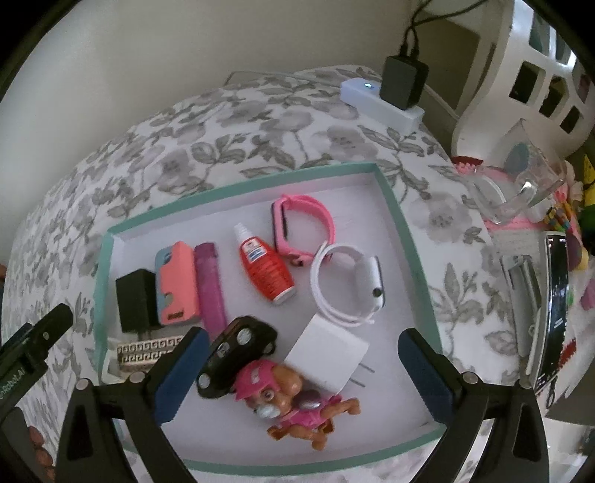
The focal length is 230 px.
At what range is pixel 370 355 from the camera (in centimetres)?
15.5

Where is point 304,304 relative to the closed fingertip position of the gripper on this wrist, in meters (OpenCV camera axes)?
(0.001, -0.004, 0.043)

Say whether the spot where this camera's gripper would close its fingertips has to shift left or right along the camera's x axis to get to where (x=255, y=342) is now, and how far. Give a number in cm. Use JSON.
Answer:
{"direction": "left", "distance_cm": 3.0}

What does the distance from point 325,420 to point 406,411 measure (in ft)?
0.219

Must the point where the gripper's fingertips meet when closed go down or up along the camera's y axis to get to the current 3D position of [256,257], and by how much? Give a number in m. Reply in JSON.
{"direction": "up", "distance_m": 0.040}

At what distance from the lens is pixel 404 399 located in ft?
0.457

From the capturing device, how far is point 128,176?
24.9 cm

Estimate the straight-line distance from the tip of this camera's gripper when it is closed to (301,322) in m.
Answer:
0.039

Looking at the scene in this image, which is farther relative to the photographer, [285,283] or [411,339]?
[285,283]

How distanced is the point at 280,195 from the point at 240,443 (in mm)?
218

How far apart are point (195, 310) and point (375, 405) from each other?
0.507 ft

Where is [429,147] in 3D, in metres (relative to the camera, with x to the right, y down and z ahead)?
(0.159, -0.142, 0.225)

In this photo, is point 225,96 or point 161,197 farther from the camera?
point 225,96

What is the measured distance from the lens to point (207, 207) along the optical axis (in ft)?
0.650

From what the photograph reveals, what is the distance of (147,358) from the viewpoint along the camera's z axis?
0.132 m

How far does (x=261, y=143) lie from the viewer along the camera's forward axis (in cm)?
23.8

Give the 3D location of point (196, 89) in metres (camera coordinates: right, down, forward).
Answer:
(-0.207, -0.339, 0.321)

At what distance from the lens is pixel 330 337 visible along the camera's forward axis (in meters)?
0.137

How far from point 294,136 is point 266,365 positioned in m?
0.236

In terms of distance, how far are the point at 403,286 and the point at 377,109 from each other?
0.222m

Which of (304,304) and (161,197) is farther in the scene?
(161,197)

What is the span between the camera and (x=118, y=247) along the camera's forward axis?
0.649 feet

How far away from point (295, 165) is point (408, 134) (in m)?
0.153

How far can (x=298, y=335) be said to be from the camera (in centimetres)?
16.4

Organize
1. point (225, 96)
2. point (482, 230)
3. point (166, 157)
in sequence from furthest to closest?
point (225, 96), point (166, 157), point (482, 230)

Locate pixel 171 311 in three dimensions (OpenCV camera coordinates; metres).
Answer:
(-0.101, 0.039, 0.155)

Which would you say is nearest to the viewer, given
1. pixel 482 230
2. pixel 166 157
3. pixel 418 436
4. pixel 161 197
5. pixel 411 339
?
pixel 411 339
